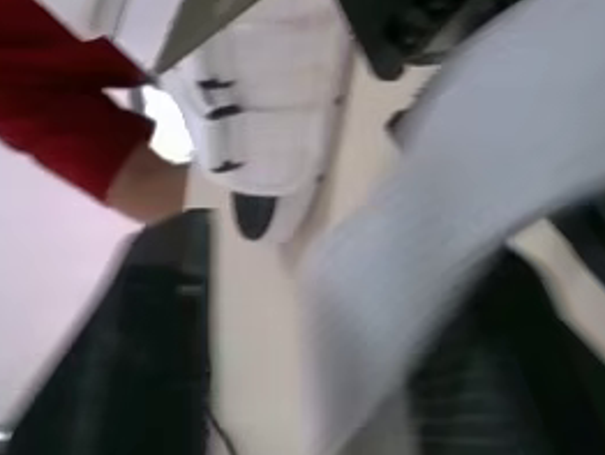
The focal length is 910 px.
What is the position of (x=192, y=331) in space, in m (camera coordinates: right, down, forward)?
(-0.009, 0.008, 0.073)

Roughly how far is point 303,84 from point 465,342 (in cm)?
33.1

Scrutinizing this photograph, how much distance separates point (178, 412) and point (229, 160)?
0.351 metres

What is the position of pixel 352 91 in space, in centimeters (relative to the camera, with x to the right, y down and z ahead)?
(2.1, -5.9, 39.4)

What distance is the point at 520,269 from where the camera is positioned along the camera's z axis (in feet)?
0.253

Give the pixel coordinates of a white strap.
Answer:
[587,79]

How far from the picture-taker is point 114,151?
0.919 m

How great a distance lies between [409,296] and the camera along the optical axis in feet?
0.251

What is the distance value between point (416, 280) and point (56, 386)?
0.099 ft

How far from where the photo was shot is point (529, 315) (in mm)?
73

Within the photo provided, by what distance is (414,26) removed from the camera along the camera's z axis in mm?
169

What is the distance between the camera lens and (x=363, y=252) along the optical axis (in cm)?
8.0

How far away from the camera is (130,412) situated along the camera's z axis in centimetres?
6.6

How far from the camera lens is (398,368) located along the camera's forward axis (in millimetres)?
78
